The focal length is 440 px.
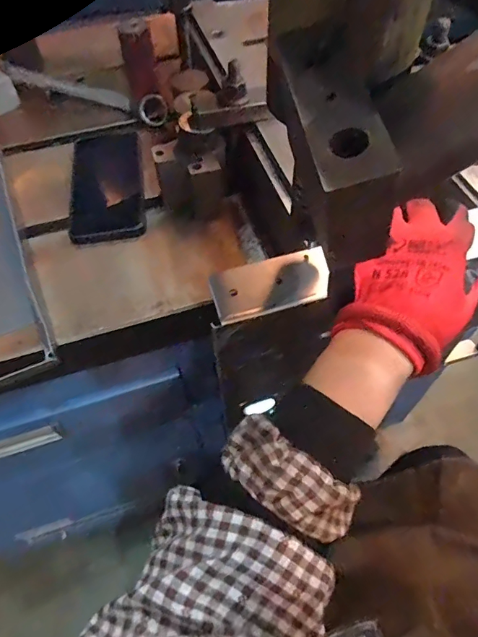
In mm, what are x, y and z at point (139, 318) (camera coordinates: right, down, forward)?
(-91, 0, 404)

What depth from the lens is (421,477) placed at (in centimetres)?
59.5

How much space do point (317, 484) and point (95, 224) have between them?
361mm

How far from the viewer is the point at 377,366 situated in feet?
0.859

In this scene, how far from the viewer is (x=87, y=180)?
0.504m

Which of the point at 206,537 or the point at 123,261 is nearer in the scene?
the point at 206,537

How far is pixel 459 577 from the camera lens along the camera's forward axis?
43.6 centimetres

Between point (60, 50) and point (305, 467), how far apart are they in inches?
30.74

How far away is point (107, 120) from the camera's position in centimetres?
57.6

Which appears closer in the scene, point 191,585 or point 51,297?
point 191,585

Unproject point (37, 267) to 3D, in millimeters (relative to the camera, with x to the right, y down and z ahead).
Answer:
(-204, -52, 445)

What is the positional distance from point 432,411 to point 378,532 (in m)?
0.712

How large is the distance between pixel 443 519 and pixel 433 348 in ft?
1.219

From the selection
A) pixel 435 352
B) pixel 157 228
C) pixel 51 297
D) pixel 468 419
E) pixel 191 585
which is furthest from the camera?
pixel 468 419

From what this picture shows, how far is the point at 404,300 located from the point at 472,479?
1.418ft

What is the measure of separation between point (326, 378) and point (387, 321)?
0.051m

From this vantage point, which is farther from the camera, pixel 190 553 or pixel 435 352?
pixel 435 352

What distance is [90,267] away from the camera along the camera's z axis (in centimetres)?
44.4

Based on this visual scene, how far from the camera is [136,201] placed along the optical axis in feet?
1.594

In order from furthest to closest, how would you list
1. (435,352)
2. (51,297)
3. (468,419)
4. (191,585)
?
1. (468,419)
2. (51,297)
3. (435,352)
4. (191,585)

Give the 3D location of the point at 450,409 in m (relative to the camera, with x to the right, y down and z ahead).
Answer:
(0.520, 0.225, 1.081)

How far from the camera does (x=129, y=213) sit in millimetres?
479

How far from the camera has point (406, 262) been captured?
0.932 feet
